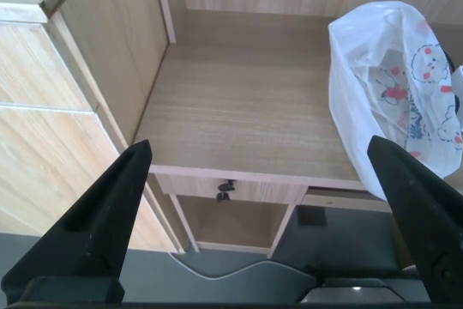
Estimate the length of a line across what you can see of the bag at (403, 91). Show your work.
Actual size ≈ 20.2 cm
Opposite edges: (333, 118), (451, 73)
Size in pixels = √((451 − 333)² + (118 − 73)²) = 126 px
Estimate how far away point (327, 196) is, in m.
0.541
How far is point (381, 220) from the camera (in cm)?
114.7
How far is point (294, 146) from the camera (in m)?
0.490
